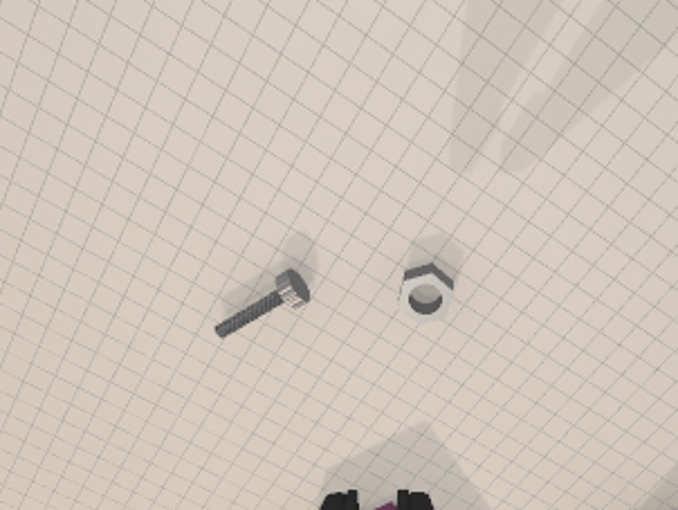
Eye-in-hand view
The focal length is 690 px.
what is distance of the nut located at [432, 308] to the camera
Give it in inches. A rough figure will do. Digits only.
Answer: 10
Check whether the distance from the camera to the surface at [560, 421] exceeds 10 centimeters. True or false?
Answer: True
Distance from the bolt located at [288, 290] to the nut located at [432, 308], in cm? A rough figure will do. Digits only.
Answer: 5
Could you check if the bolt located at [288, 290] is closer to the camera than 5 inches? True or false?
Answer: False
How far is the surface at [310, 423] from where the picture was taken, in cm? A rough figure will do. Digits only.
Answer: 30
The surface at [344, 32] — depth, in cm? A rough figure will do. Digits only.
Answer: 24
